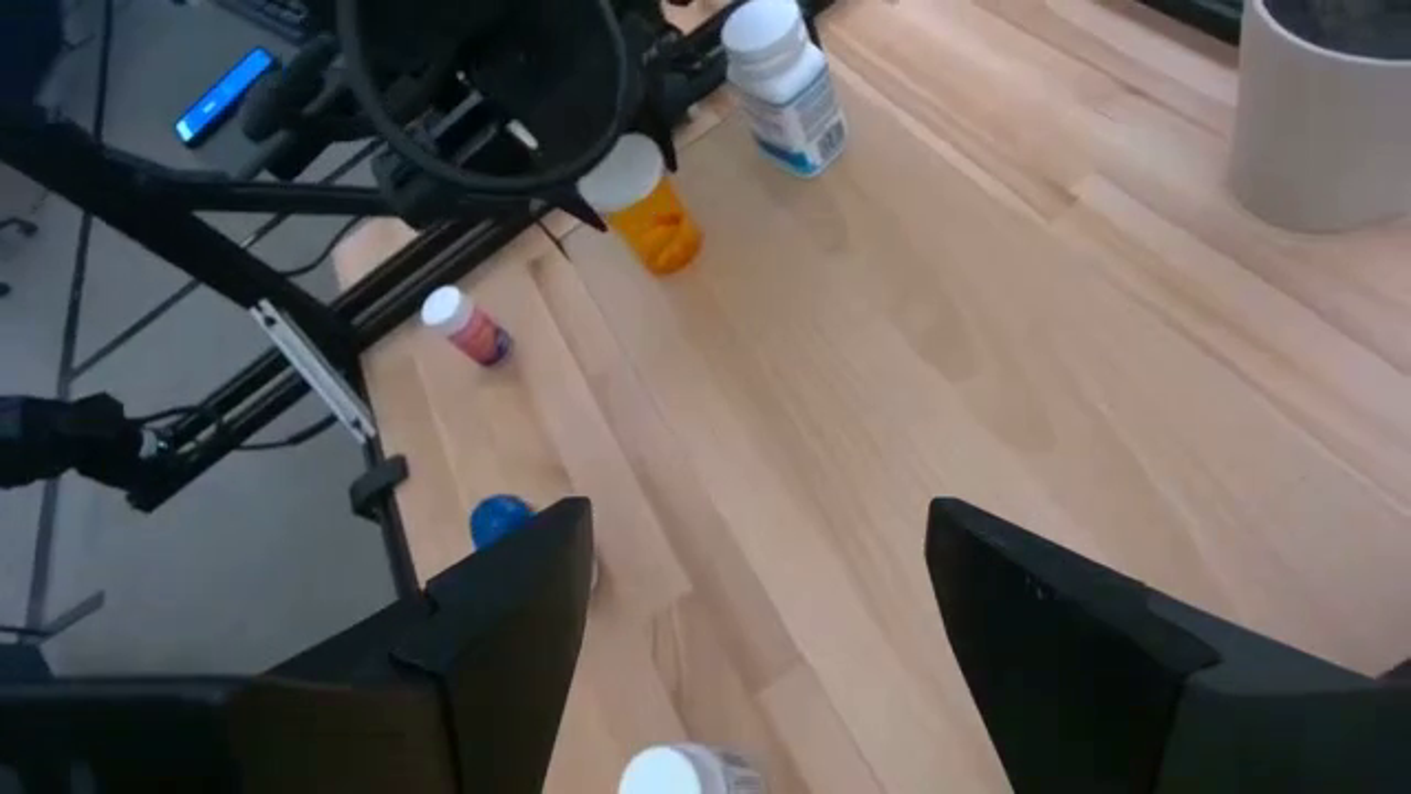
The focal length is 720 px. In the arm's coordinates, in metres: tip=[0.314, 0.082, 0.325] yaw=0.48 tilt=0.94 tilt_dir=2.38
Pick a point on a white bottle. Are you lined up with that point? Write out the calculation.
White bottle: pixel (777, 69)
Spot straight below the gripper: (937, 688)
Gap right in the image: about -0.023 m
Gap up in the image: about 0.271 m
Image right, in the arm's axes = (cos(yaw), sin(yaw)) = (cos(0.48), sin(0.48)) = (0.887, 0.462)
Image up, in the arm's axes = (-sin(yaw), cos(yaw)) = (-0.462, 0.887)
Move = gap right * image right + gap up * image up = -0.023 * (0.887, 0.462) + 0.271 * (-0.462, 0.887) = (-0.146, 0.230) m
Target = tip + move = (0.314, 0.082) + (-0.146, 0.230) = (0.168, 0.312) m
Distance to move = sqrt((-0.146)^2 + 0.230^2) = 0.272 m
Lined up (within 0.02 m)? 0.272 >= 0.02, so no
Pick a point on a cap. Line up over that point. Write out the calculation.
Cap: pixel (614, 186)
Spot straight below the gripper: (937, 688)
Gap right in the image: about -0.110 m
Gap up in the image: about 0.230 m
Image right, in the arm's axes = (cos(yaw), sin(yaw)) = (cos(0.48), sin(0.48)) = (0.887, 0.462)
Image up, in the arm's axes = (-sin(yaw), cos(yaw)) = (-0.462, 0.887)
Move = gap right * image right + gap up * image up = -0.110 * (0.887, 0.462) + 0.230 * (-0.462, 0.887) = (-0.204, 0.153) m
Target = tip + move = (0.314, 0.082) + (-0.204, 0.153) = (0.110, 0.235) m
Distance to move = sqrt((-0.204)^2 + 0.153^2) = 0.255 m
Lined up already (within 0.02 m)? 0.255 >= 0.02, so no
